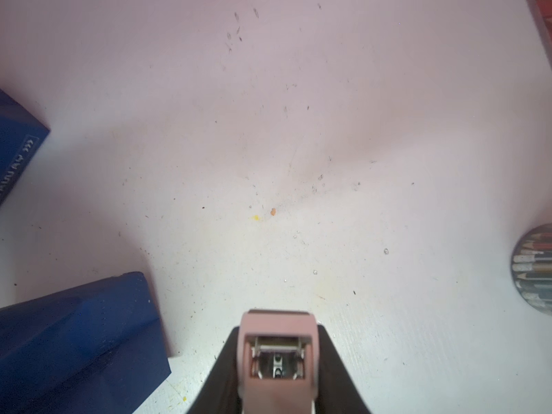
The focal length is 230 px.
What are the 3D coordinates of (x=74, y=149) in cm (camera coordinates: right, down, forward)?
(-25.8, -6.9, 30.3)

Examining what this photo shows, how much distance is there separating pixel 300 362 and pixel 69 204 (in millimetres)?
352

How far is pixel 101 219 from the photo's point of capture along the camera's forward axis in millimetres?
292

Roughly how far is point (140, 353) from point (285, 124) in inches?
10.68

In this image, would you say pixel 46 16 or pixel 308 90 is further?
pixel 46 16

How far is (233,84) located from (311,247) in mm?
203

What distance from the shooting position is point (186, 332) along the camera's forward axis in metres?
0.270

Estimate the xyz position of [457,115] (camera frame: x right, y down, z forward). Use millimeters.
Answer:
(198, -93, 247)

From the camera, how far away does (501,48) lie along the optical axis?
0.246 m

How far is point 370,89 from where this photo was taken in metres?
0.260

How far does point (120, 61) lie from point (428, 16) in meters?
0.375

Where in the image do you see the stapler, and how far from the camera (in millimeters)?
(277, 340), 81 millimeters

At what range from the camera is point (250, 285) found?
264mm

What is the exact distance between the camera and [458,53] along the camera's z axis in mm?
251

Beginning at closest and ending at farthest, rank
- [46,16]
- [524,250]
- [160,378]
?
[524,250]
[160,378]
[46,16]

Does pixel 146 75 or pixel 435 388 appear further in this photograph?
pixel 146 75

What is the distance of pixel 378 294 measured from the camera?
0.811 ft

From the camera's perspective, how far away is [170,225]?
0.918ft
